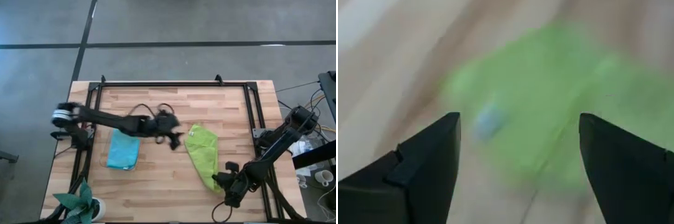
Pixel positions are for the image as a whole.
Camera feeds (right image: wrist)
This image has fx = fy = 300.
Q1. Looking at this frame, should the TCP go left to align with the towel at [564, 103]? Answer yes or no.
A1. no

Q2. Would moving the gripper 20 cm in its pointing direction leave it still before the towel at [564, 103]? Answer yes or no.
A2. no

